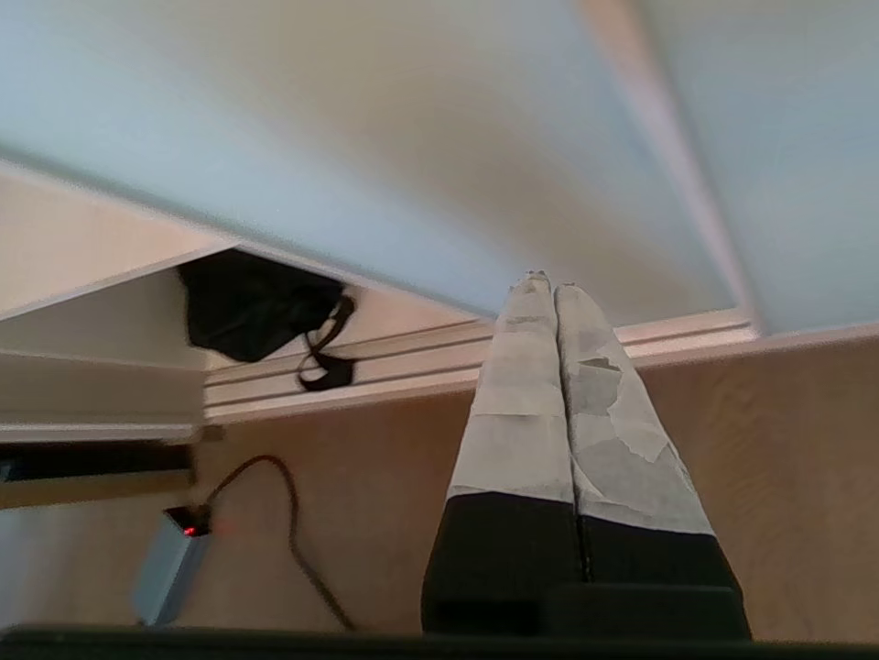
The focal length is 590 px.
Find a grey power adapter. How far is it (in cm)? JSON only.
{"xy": [185, 528], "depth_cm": 122.2}
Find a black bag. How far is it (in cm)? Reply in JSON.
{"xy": [258, 301], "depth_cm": 108.5}
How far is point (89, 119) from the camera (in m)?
0.27
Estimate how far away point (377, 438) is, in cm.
110.4
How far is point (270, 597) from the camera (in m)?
1.15
